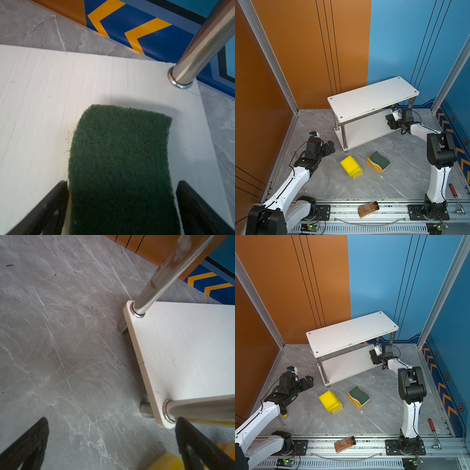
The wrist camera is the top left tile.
Question: Want to know: the green-topped sponge seen at (119, 144) or the corner leg seen at (198, 42), nearer the gripper tips?
a: the corner leg
b: the green-topped sponge
Answer: b

